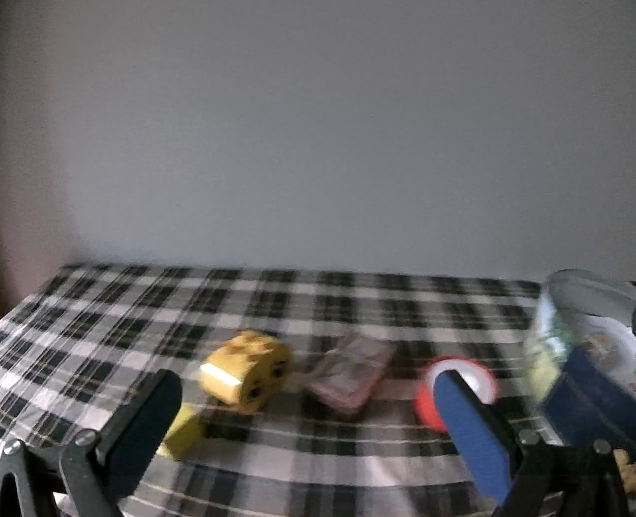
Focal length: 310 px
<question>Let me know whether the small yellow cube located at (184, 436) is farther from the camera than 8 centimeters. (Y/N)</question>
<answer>Y</answer>
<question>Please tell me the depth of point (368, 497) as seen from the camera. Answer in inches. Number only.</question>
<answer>5.1</answer>
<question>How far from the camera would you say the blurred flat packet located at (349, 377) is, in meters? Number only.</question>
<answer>0.198</answer>
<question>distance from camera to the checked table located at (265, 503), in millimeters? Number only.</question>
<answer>124</answer>
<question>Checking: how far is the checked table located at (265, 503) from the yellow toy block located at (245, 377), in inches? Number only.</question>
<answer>3.0</answer>
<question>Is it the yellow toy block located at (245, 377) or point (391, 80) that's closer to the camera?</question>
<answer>yellow toy block located at (245, 377)</answer>
